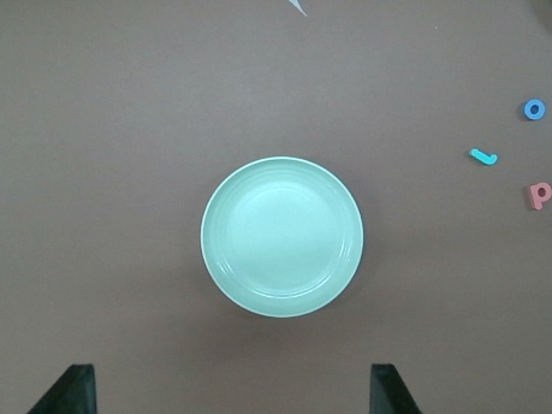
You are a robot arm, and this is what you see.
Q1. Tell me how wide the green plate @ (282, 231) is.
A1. Around 196 millimetres, I'd say.

